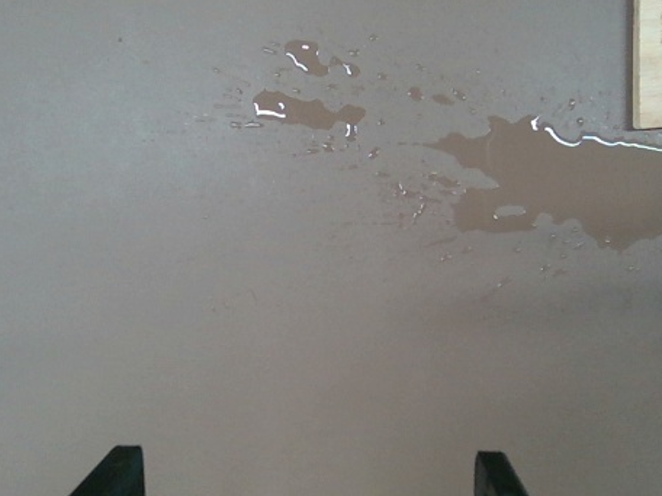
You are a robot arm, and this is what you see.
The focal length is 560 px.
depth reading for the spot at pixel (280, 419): 67.2 cm.
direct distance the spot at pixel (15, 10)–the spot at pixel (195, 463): 54.9 cm.
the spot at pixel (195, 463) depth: 68.5 cm.
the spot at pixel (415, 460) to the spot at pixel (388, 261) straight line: 24.9 cm.
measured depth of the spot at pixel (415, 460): 67.4 cm.
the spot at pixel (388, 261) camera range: 64.0 cm.
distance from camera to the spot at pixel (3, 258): 65.5 cm.
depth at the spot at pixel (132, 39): 61.4 cm.
